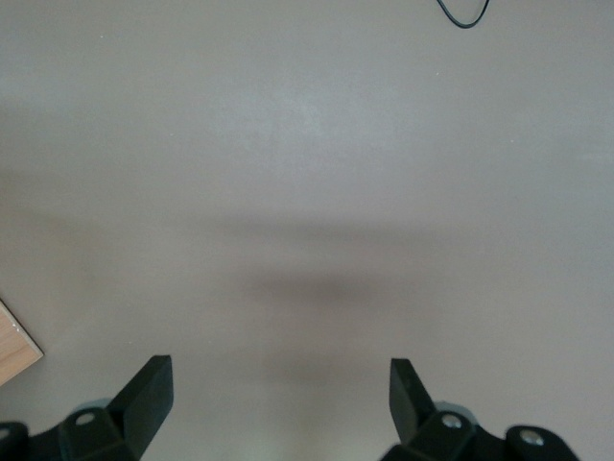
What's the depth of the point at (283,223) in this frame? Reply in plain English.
Looks like 0.573 m.
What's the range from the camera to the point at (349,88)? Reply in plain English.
Roughly 0.534 m.
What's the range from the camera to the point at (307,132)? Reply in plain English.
Around 0.545 m.
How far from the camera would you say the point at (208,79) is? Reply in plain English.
I'd say 0.531 m.
